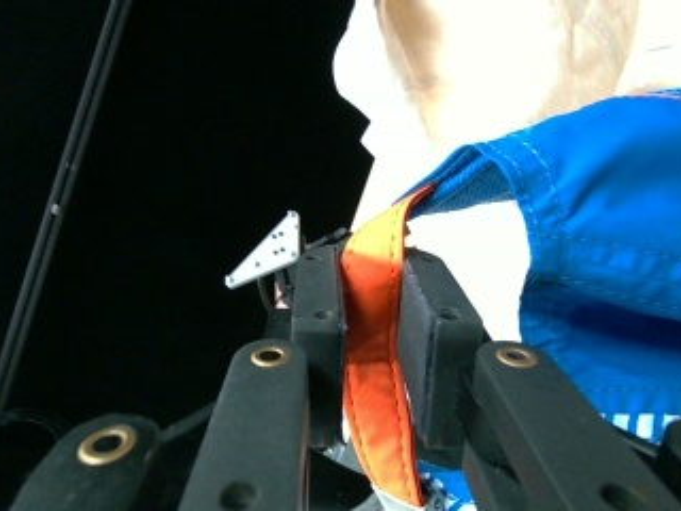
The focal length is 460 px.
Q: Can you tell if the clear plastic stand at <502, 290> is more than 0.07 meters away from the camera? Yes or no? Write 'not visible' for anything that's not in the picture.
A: not visible
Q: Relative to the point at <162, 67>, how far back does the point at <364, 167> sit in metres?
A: 0.38
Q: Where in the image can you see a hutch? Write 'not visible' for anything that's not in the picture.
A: not visible
